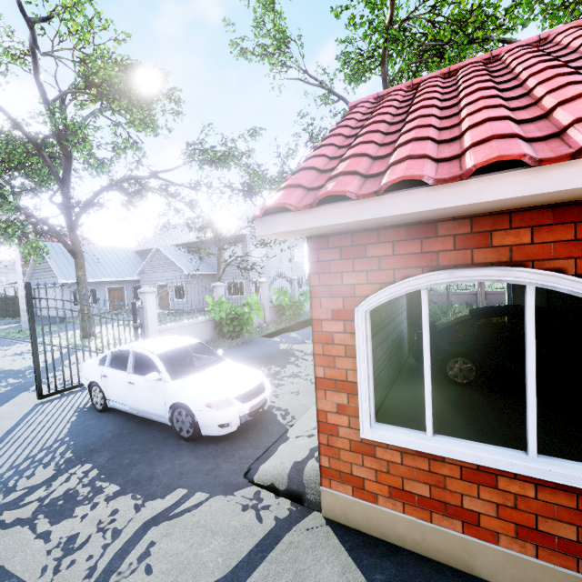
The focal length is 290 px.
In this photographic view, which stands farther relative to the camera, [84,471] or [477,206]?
[84,471]

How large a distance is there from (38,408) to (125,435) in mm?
3145

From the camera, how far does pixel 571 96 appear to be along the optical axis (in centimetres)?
206

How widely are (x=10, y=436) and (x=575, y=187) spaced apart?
8639 millimetres

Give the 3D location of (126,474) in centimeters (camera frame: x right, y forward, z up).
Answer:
(-237, 421, -265)

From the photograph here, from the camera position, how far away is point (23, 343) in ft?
51.0

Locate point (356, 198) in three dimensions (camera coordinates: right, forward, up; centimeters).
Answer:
(51, 229, 73)

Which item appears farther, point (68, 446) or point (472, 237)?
point (68, 446)

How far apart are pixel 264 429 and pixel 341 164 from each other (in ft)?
14.8

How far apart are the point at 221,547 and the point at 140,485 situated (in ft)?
5.48

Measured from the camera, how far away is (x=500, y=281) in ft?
7.57

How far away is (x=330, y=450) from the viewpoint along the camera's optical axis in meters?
3.16

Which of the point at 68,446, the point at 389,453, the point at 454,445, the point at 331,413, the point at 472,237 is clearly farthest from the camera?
the point at 68,446

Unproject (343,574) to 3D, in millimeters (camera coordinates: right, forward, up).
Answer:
(473, 2633, -2563)

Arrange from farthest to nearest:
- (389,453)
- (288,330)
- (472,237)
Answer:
(288,330) > (389,453) > (472,237)

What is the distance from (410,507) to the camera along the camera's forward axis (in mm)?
2783

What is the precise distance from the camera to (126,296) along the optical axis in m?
27.0

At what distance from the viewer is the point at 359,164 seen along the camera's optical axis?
2.64 metres

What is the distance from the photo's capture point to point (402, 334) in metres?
7.22

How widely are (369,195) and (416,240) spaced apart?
0.68m

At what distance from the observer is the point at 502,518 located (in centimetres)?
242

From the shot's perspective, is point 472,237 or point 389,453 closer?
point 472,237

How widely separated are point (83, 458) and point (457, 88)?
25.0 ft
